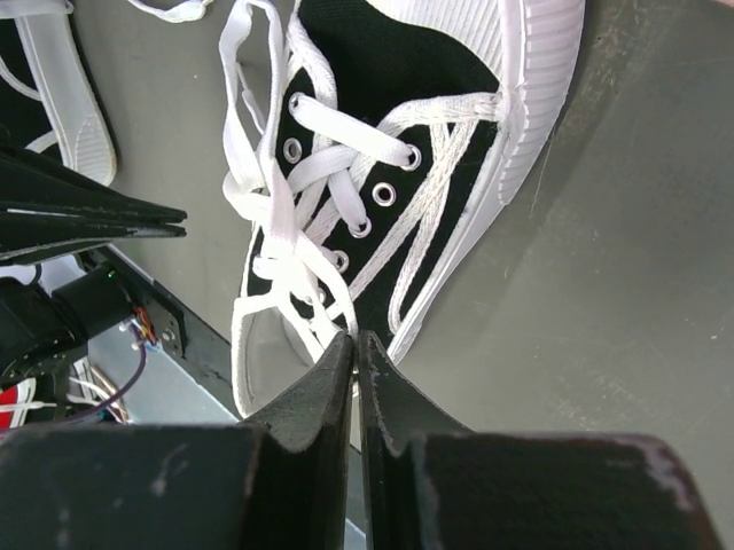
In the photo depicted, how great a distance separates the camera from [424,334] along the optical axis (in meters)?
0.252

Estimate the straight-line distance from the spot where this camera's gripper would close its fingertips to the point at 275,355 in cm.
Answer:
11.3

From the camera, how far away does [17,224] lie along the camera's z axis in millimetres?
154

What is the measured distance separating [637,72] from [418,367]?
185 millimetres

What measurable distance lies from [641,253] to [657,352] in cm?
4.4

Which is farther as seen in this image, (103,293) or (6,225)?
(103,293)

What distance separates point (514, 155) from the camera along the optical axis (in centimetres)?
14.3

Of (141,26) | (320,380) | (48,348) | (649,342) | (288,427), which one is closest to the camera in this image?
(288,427)

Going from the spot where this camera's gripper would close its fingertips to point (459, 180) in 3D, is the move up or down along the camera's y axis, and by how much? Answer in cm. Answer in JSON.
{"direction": "up", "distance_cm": 5.2}

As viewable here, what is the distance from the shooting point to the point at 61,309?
43.7cm

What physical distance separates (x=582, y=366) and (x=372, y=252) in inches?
4.42

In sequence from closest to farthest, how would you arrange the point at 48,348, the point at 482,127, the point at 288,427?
the point at 288,427 → the point at 482,127 → the point at 48,348

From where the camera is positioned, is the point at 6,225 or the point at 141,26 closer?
the point at 6,225

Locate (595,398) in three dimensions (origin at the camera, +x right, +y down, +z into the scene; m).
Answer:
(0.105, 0.055, 0.204)

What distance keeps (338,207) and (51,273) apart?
25.10 inches

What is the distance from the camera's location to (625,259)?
166mm

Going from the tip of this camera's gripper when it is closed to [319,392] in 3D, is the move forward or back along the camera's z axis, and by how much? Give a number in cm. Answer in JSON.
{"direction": "back", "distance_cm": 5.7}

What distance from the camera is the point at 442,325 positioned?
0.240 metres

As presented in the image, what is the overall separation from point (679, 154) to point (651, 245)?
0.033 m

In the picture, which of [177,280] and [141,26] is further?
[177,280]

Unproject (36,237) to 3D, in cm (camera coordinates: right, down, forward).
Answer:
(-11.8, -1.5, 15.9)

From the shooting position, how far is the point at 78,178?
7.86 inches

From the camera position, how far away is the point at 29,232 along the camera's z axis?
157 mm

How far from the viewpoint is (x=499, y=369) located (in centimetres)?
23.1

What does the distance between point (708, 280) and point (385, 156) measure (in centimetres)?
11.8

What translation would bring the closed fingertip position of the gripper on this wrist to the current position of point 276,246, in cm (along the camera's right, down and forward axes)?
(-2.5, -3.0, -0.5)

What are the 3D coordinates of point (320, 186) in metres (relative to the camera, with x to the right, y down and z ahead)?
(-0.016, -0.033, 0.158)
